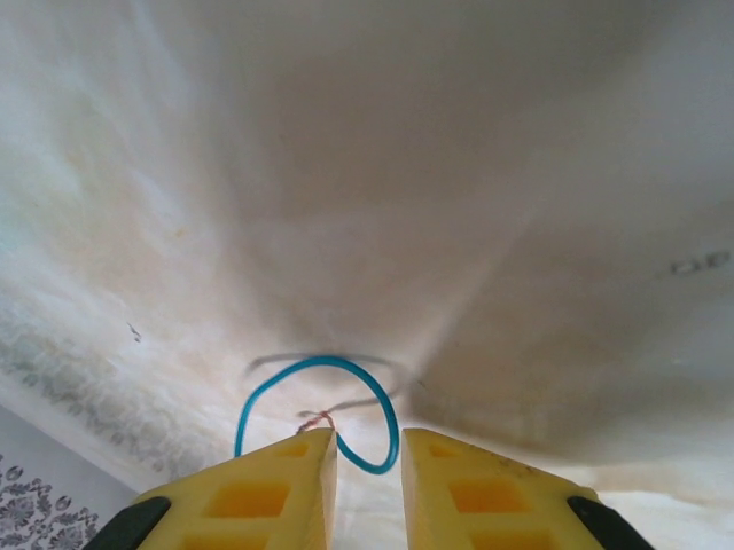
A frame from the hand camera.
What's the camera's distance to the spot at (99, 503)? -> It's 50.9 centimeters away.
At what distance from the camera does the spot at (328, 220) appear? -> 6.6 centimeters.
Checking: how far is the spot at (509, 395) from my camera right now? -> Estimated at 7.7 centimeters.
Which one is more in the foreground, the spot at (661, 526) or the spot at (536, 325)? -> The spot at (536, 325) is closest.
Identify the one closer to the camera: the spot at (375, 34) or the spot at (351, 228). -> Going with the spot at (375, 34).
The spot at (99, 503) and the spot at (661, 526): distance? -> Looks like 59.4 centimeters.
